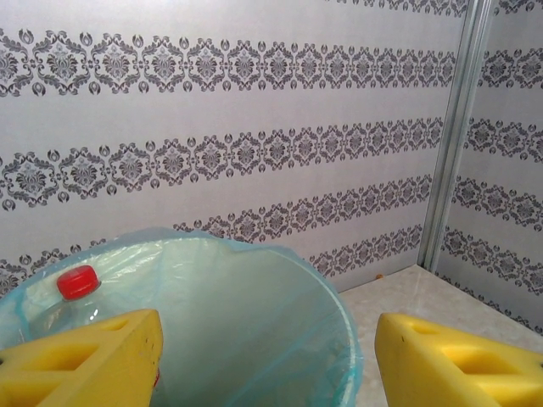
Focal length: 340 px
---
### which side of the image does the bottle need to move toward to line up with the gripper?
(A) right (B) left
(A)

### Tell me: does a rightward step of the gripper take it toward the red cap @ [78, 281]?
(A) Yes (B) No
(B)

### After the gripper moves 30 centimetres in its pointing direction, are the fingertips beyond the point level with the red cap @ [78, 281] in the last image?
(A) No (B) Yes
(B)

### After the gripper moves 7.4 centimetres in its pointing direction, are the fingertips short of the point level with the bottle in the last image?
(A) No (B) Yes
(B)

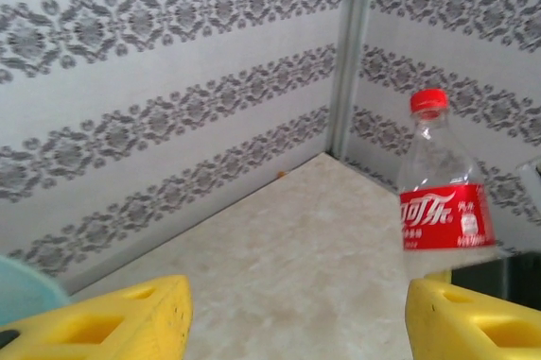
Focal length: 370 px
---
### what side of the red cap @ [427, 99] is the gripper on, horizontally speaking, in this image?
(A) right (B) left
(B)

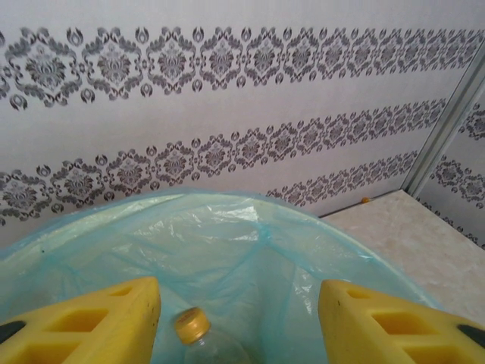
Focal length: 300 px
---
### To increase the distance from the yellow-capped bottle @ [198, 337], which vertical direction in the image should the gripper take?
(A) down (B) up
(B)

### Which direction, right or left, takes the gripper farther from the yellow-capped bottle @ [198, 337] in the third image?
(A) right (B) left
(A)

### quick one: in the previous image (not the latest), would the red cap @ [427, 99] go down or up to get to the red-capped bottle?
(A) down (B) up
(A)

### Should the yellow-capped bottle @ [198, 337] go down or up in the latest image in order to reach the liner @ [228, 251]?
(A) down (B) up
(B)

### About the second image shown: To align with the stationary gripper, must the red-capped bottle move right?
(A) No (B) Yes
(A)

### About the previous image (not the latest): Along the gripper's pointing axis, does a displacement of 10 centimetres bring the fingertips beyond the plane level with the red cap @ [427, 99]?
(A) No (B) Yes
(A)

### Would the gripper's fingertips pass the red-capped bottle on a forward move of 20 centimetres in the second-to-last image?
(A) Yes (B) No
(A)

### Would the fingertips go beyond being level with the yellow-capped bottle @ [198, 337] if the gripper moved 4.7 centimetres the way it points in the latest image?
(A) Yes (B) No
(B)

